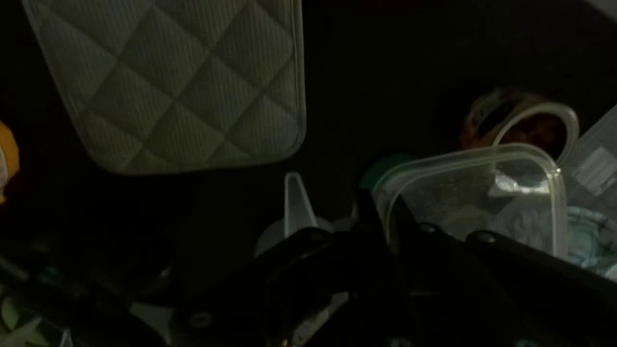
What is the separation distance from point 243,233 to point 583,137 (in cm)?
40.0

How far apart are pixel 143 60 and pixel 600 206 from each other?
1.807ft

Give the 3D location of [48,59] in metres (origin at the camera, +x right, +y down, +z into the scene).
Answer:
(-0.208, -0.091, 0.280)

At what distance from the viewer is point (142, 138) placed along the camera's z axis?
32.2 centimetres

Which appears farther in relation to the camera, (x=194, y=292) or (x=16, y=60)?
(x=194, y=292)

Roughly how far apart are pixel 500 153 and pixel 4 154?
0.384 metres

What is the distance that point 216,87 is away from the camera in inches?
12.07

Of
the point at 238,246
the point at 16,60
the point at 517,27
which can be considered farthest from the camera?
the point at 238,246

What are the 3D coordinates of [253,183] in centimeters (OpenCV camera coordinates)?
(-6.1, 0.9, 37.4)

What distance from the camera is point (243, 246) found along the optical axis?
415 mm

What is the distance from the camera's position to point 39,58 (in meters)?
0.291

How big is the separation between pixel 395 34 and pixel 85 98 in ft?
0.903

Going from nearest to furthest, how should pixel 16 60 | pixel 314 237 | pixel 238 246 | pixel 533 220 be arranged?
pixel 314 237 < pixel 533 220 < pixel 16 60 < pixel 238 246

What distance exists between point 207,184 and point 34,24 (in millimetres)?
189

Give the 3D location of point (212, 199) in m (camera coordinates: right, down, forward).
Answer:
(-0.106, 0.026, 0.379)

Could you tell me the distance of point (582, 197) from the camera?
44.3cm

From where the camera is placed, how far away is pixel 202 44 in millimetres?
288

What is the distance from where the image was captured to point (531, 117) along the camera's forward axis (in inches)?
12.81

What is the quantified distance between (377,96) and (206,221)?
227mm

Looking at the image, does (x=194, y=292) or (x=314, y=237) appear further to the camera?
(x=194, y=292)

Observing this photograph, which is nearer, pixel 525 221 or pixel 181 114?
pixel 525 221

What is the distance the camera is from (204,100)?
0.310 metres

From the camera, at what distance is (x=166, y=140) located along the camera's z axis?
1.069 feet
